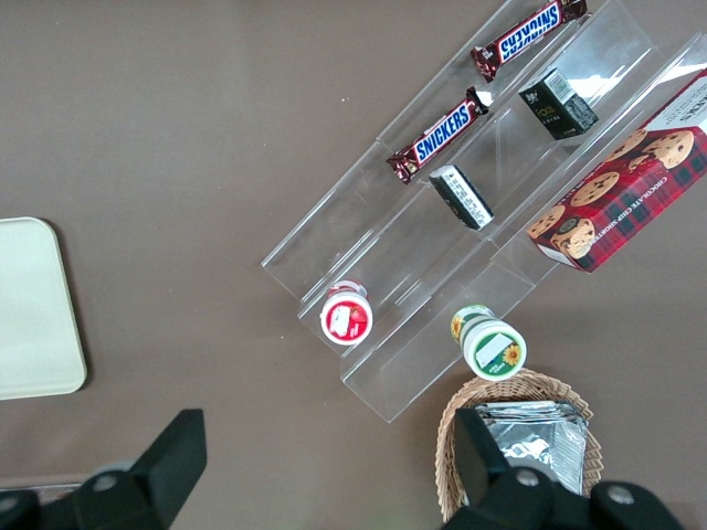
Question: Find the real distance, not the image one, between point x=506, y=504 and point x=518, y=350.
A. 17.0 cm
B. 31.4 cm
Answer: B

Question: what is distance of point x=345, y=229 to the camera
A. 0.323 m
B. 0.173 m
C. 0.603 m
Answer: C

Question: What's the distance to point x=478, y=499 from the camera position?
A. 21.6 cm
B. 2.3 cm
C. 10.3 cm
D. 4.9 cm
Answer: C

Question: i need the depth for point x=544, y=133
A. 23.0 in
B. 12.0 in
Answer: A

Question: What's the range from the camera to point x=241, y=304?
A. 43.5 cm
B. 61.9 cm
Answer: B

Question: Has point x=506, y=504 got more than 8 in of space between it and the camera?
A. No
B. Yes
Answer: A

